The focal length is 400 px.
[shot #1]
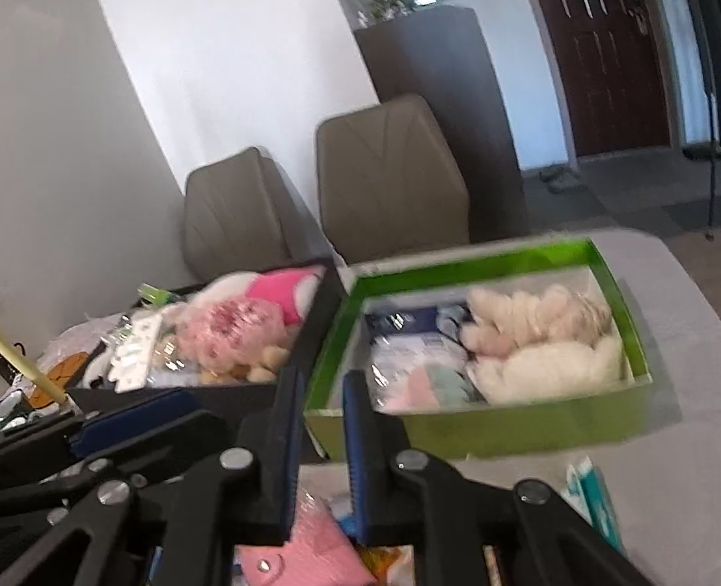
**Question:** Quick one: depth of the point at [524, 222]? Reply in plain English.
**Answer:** Roughly 1294 millimeters.

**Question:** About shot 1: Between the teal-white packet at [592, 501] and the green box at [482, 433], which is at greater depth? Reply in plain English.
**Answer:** That's the green box.

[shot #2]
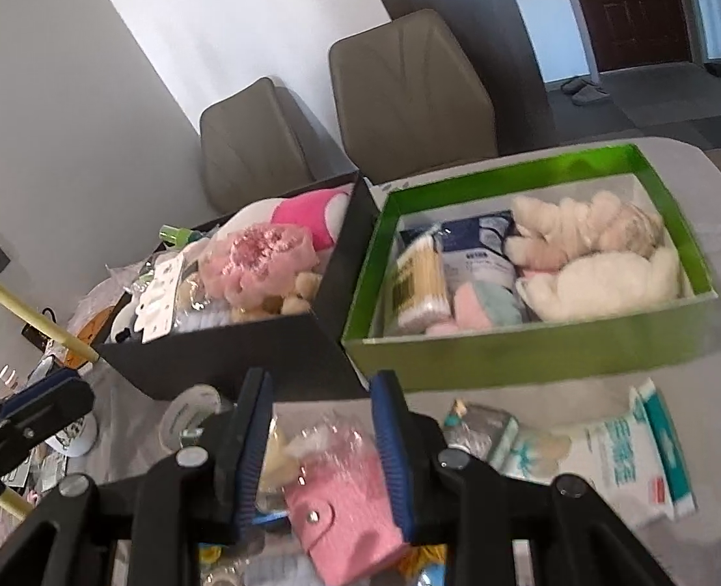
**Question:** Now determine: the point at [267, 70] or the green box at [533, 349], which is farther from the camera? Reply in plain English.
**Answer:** The point at [267, 70].

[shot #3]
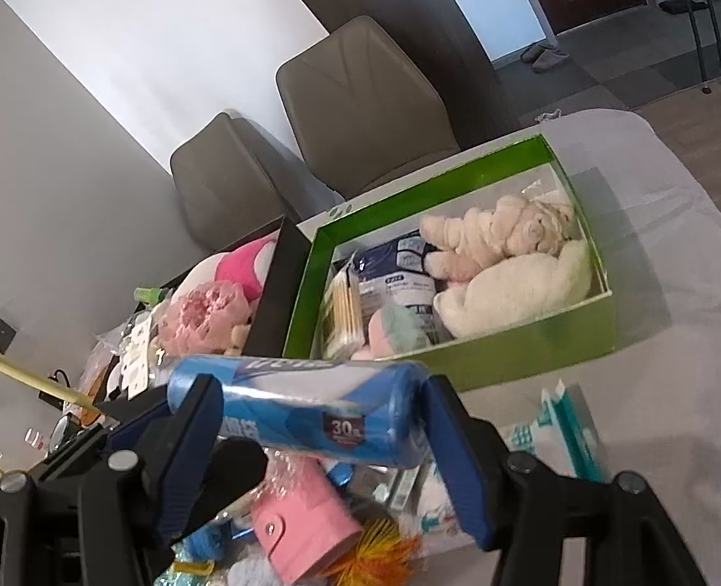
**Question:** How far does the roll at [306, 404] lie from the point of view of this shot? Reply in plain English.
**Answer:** 121 millimeters, roughly.

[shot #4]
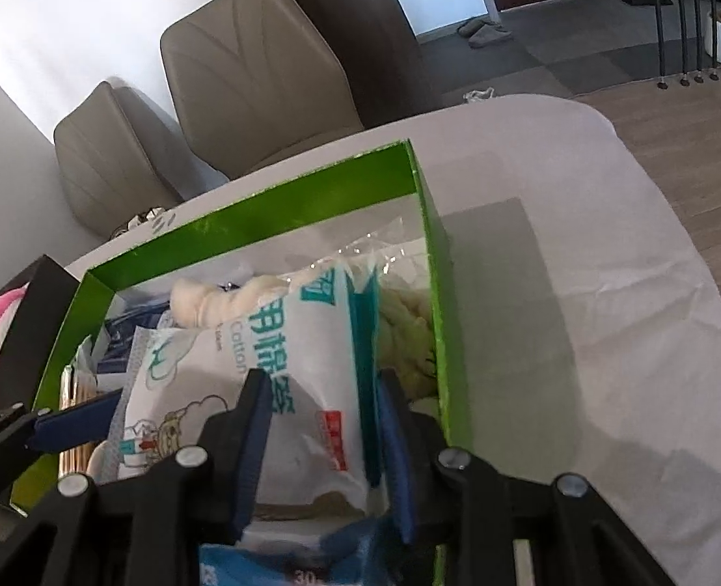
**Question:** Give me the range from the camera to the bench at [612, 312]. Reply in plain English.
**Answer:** About 167 millimeters.

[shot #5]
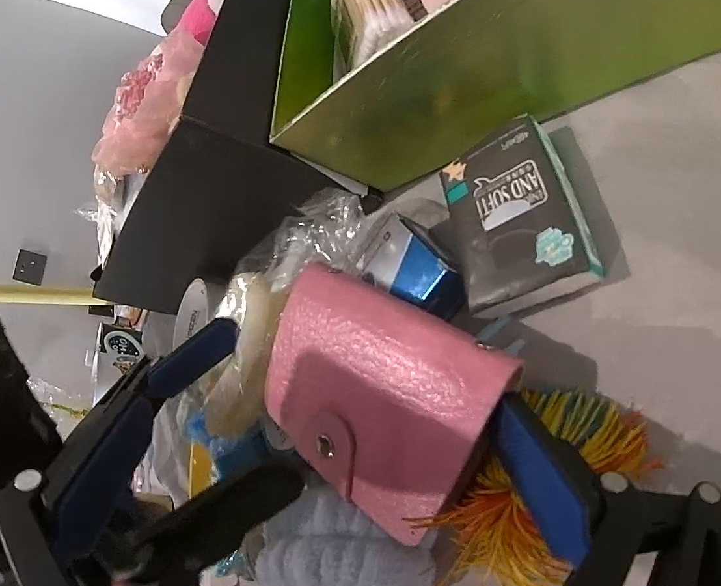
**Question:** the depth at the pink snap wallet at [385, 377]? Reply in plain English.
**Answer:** The depth is 127 millimeters.

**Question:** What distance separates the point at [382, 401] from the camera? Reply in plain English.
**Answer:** Estimated at 126 millimeters.

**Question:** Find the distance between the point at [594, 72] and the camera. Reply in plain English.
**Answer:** Approximately 108 millimeters.

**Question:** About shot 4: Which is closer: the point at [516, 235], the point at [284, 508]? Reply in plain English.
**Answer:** The point at [284, 508] is the nearer one.

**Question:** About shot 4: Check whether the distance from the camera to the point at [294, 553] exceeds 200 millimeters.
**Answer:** no

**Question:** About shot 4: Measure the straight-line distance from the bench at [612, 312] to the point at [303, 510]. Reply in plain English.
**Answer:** Straight line: 163 millimeters.

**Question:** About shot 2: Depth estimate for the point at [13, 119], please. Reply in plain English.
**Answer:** About 727 millimeters.

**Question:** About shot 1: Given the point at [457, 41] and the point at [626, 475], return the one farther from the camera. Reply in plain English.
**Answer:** Farther: the point at [457, 41]

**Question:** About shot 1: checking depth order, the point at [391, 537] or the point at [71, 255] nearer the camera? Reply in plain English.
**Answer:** the point at [391, 537]

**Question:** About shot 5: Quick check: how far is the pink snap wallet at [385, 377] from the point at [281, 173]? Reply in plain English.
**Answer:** My estimate is 108 millimeters.

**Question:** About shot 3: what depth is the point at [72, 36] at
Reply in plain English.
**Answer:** Its depth is about 989 millimeters.

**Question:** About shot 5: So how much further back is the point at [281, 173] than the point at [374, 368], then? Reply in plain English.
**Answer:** About 48 millimeters.

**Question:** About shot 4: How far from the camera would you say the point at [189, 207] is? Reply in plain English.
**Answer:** Looks like 416 millimeters.

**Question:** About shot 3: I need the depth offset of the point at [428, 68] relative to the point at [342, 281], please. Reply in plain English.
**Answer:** It's 738 millimeters deeper.

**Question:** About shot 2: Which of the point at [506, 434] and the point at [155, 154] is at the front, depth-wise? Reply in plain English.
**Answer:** The point at [506, 434] is nearer the lens.

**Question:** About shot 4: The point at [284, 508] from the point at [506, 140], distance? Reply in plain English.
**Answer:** Around 269 millimeters.

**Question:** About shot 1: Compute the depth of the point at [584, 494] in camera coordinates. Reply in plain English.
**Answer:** The camera is 219 millimeters from the point at [584, 494].

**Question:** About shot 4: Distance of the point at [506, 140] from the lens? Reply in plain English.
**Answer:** Roughly 264 millimeters from the viewpoint.

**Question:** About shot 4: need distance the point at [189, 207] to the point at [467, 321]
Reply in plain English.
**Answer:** Close to 348 millimeters.

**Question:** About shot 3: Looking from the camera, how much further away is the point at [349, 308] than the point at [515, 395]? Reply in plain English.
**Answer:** 62 millimeters farther.

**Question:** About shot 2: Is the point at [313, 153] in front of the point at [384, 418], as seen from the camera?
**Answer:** no

